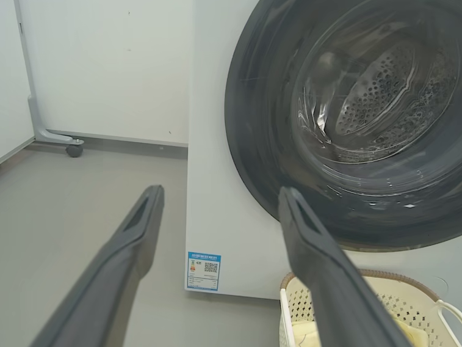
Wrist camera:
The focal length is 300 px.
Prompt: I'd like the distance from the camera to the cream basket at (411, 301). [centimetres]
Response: Approximately 54.0 centimetres

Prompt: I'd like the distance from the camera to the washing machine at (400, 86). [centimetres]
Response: Approximately 45.6 centimetres

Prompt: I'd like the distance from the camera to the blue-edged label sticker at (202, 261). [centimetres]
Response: Approximately 57.9 centimetres

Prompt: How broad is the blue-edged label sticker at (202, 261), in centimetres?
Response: Approximately 6.3 centimetres

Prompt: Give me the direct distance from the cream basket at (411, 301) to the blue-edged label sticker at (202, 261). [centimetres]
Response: Approximately 39.0 centimetres

